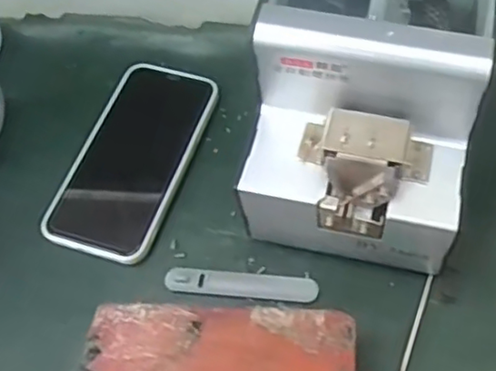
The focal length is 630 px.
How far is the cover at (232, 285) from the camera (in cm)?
38.9
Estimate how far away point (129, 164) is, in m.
0.429
